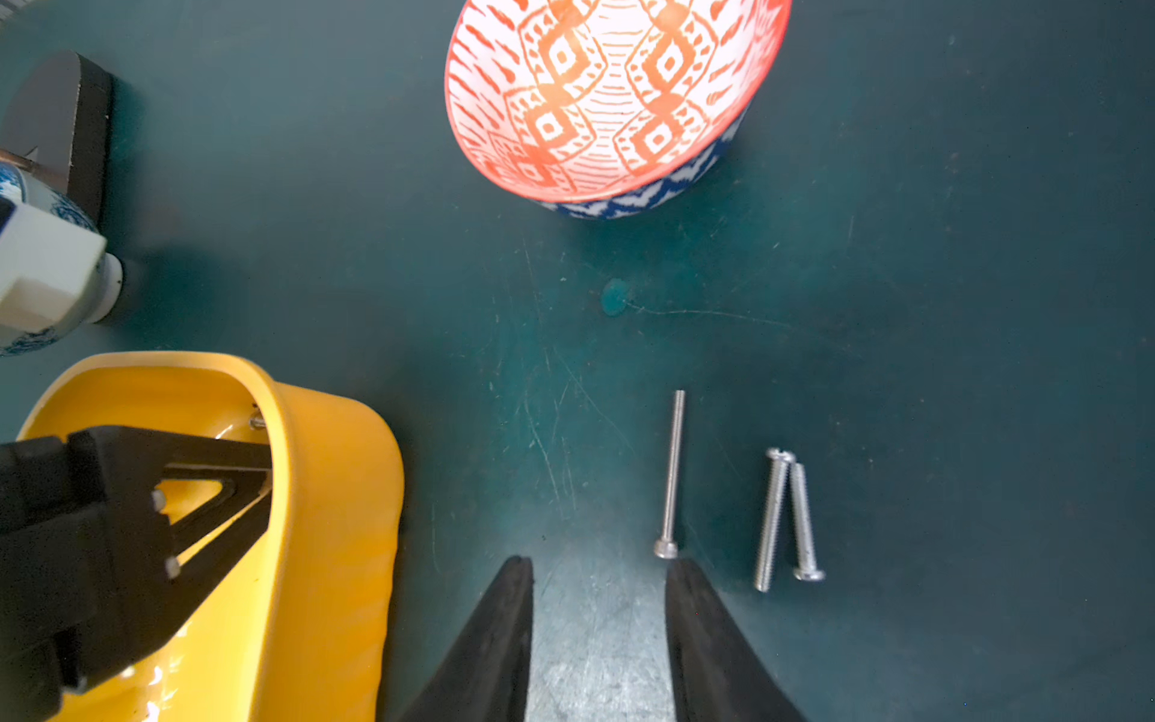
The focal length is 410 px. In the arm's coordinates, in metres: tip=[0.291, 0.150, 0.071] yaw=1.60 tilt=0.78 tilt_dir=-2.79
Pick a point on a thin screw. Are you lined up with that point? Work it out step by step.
Thin screw: at (663, 547)
Going straight down, the gripper lands at: (637, 543)
Offset right in the image ≈ 0.010 m
Offset up in the image ≈ 0.000 m
Image right, in the arm's axes = (cos(yaw), sin(yaw)) = (cos(1.60), sin(1.60)) = (-0.029, 1.000)
Image up, in the arm's axes = (-sin(yaw), cos(yaw)) = (-1.000, -0.029)
Move = offset right × image right + offset up × image up = 0.010 × (-0.029, 1.000) + 0.000 × (-1.000, -0.029) = (0.000, 0.010) m
Goal = tip + move = (0.291, 0.150) + (0.000, 0.010) = (0.291, 0.160) m
Length of the move = √(0.000² + 0.010²) = 0.010 m
Lined up (within 0.02 m)? 0.010 < 0.02, so yes
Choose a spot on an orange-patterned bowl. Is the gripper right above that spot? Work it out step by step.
Orange-patterned bowl: at (599, 96)
Going straight down, the gripper lands at: (637, 543)
Offset right in the image ≈ -0.009 m
Offset up in the image ≈ 0.178 m
Image right, in the arm's axes = (cos(yaw), sin(yaw)) = (cos(1.60), sin(1.60)) = (-0.029, 1.000)
Image up, in the arm's axes = (-sin(yaw), cos(yaw)) = (-1.000, -0.029)
Move = offset right × image right + offset up × image up = -0.009 × (-0.029, 1.000) + 0.178 × (-1.000, -0.029) = (-0.178, -0.014) m
Goal = tip + move = (0.291, 0.150) + (-0.178, -0.014) = (0.113, 0.136) m
Length of the move = √((-0.178)² + (-0.014)²) = 0.179 m
Lined up (within 0.02 m)? 0.179 ≥ 0.02, so no
